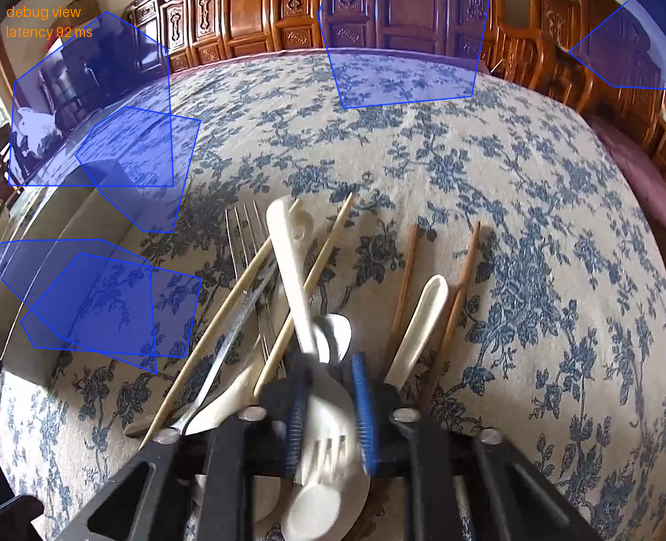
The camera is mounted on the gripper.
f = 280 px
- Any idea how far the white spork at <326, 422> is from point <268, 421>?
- Just about 3.3 cm.
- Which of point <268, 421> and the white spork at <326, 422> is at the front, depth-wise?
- Point <268, 421>, I think.
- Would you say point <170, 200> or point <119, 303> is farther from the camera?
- Point <170, 200> lies farther out.
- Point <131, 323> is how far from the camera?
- 15.1 cm from the camera.
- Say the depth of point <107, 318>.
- Roughly 15.5 cm.
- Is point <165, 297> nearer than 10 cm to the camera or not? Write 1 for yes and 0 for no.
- 0
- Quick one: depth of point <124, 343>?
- I'd say 14.3 cm.
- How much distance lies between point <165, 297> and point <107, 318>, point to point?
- Best guess: 5.7 cm.
